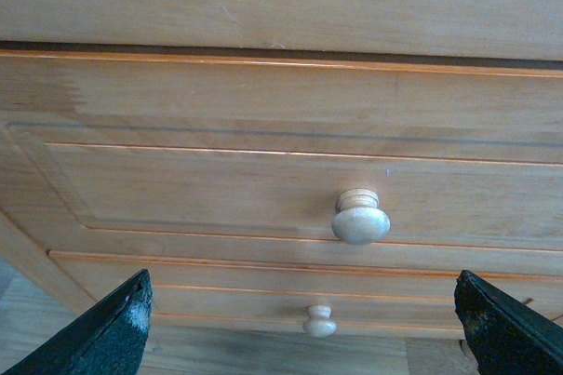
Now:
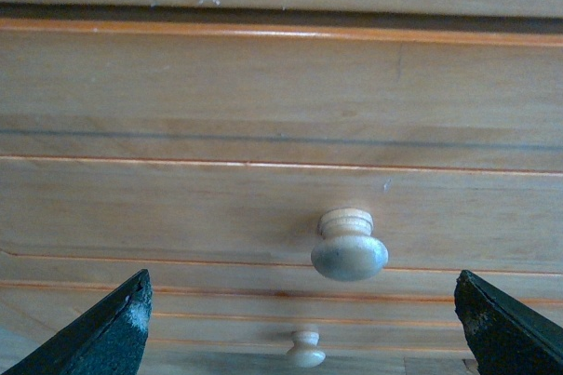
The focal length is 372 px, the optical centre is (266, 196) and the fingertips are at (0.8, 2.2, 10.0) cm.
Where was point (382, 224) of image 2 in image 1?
[385, 202]
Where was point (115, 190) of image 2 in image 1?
[187, 172]
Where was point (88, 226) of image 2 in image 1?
[159, 203]
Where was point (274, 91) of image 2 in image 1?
[312, 101]
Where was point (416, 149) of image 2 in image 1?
[410, 143]
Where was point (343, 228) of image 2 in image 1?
[356, 203]
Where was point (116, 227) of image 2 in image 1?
[180, 204]
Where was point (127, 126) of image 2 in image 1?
[208, 124]
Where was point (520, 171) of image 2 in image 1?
[486, 160]
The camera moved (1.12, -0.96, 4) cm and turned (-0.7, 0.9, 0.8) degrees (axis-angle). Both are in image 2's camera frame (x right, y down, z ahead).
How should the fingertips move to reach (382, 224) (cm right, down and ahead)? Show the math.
Match in image 1: (385, 202)
Lens distortion: small
Without the rotation = (385, 202) rotated by (0.7, -0.9, -0.8) degrees = (379, 196)
Parallax in y = 196 - 224 = -28 px
Pixels from centre = 196 - 196 = 0 px
Depth = (focal length * move down - pixels from centre * move ahead) / parallax = (372 * (-0.96) - 0 * 4) / (-28) = (-357.12 - 0) / (-28) = -357.12 / (-28) = 12.8 cm
Right of the camera = (x - centre x) * depth / focal length = (382 - 266) * 12.8 / 372 = 4.0 cm
Down from the camera = (y - centre y) * depth / focal length = (224 - 196) * 12.8 / 372 = 1.0 cm
From the fingertips = (right, down, depth) - fingertips = (4.0, 1.0, 12.8) - (0.8, 2.2, 10.0) = (3.2, -1.2, 2.8) cm
Would the fingertips close on that exact spot? no
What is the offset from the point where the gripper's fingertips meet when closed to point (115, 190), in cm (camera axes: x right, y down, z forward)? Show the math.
Match in image 1: (187, 172)
Lens distortion: small
Without the rotation = (187, 172) rotated by (0.7, -0.9, -0.8) degrees = (180, 168)
Parallax in x = 180 - 115 = 65 px
Pixels from centre = 180 - 266 = -86 px
Depth = (focal length * move right - pixels from centre * move ahead) / parallax = (372 * 1.12 - (-86) * 4) / 65 = (416.64 - (-344)) / 65 = 760.64 / 65 = 11.7 cm
Right of the camera = (x - centre x) * depth / focal length = (115 - 266) * 11.7 / 372 = -4.7 cm
Down from the camera = (y - centre y) * depth / focal length = (190 - 196) * 11.7 / 372 = -0.2 cm
From the fingertips = (right, down, depth) - fingertips = (-4.7, -0.2, 11.7) - (0.8, 2.2, 10.0) = (-5.5, -2.4, 1.7) cm
Would the fingertips close on that exact spot? no
